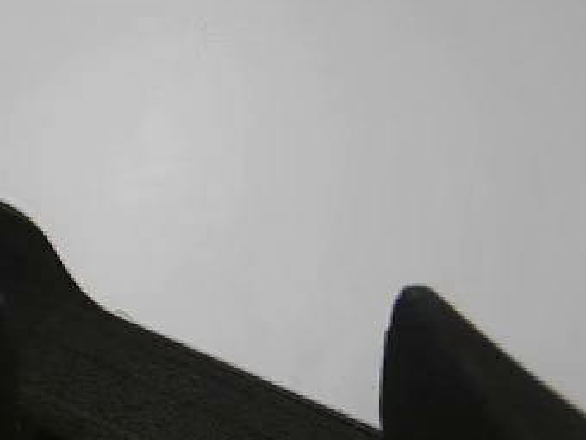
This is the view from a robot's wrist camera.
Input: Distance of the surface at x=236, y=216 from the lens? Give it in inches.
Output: It's about 13.2in away.
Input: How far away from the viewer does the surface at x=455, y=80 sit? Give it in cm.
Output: Around 35.6cm.
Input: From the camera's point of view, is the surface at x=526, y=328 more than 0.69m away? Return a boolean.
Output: False
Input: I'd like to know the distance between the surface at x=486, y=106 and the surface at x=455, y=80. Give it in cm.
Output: I get 1.6cm.
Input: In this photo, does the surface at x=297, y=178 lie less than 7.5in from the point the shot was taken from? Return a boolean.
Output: False
